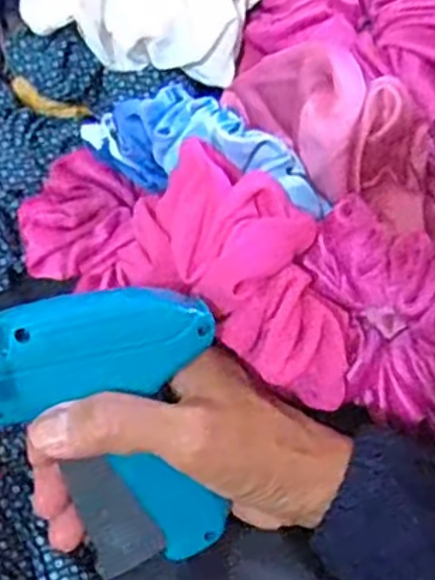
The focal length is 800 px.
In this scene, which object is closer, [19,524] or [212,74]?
[19,524]

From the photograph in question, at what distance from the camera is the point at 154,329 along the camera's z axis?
0.294 metres

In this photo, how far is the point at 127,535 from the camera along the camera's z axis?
323mm

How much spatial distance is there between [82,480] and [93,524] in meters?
0.021

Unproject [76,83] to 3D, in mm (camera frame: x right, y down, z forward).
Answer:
(-76, -111, 446)

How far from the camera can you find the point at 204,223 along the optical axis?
0.318 m

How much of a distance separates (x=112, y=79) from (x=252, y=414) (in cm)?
22.2

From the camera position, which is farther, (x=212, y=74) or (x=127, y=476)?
(x=212, y=74)

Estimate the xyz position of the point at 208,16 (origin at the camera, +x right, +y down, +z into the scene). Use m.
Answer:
(-0.004, -0.133, 0.402)

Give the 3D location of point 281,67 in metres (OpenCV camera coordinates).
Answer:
(0.030, -0.102, 0.377)

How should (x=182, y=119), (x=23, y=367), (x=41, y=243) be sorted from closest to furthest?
(x=23, y=367), (x=182, y=119), (x=41, y=243)

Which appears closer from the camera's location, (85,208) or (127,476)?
(127,476)

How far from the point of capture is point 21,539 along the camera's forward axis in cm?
31.7

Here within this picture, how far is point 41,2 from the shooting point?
0.420m

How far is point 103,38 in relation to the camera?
41.7 cm

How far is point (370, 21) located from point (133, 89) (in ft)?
0.420

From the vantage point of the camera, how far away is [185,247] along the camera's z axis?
0.321 m

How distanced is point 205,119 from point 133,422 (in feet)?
0.456

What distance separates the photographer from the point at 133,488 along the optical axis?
31.7 cm

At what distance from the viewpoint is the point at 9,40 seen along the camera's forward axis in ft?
1.558

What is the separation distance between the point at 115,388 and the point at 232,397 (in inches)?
1.76

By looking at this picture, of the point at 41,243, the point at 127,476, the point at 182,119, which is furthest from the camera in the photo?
the point at 41,243

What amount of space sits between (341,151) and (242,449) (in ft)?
0.450
